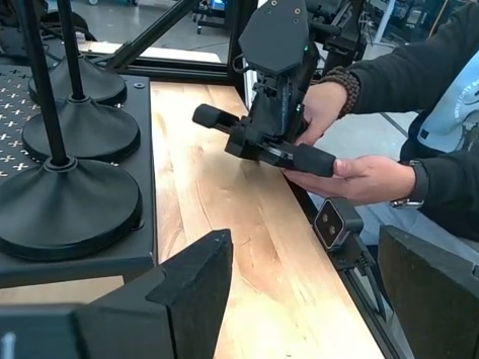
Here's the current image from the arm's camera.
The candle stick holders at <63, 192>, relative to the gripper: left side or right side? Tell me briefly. From what I can see, left.
